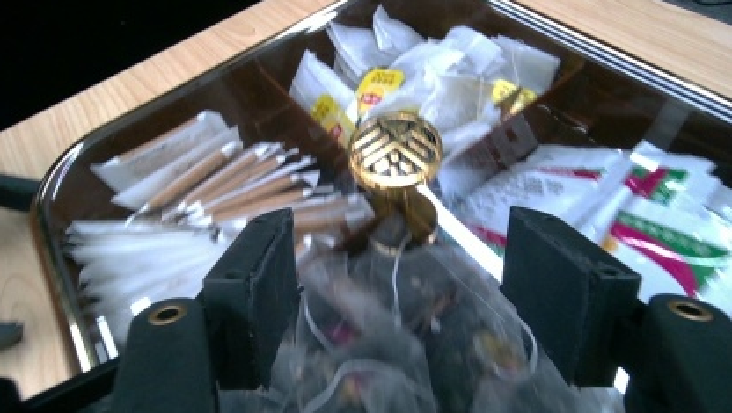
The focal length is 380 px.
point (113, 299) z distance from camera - 15 cm
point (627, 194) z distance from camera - 15 cm
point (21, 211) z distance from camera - 25 cm
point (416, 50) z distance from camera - 22 cm
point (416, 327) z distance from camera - 13 cm
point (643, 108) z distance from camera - 18 cm
